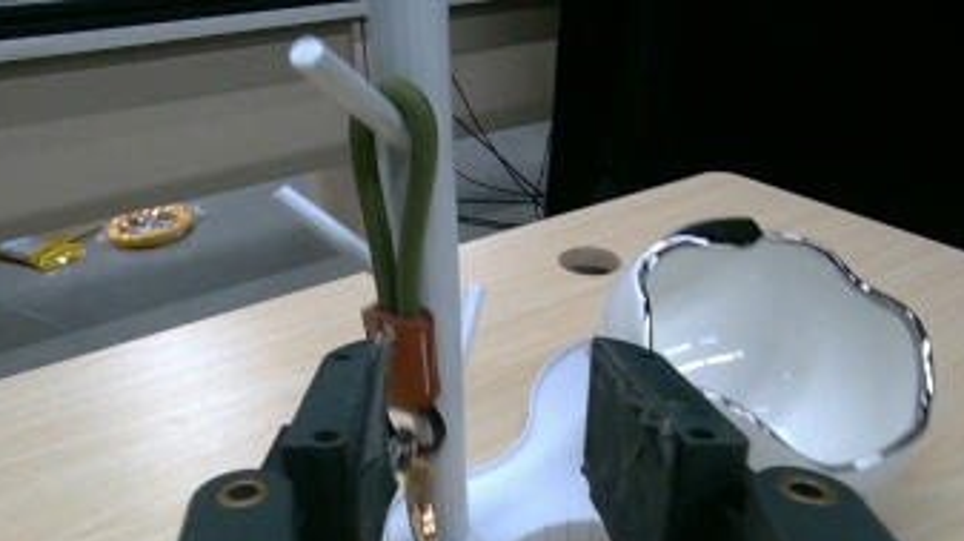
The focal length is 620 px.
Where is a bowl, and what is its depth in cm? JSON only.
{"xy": [796, 344], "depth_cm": 30.3}
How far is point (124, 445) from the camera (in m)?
0.34
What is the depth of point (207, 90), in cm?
141.3
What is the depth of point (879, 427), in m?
0.26
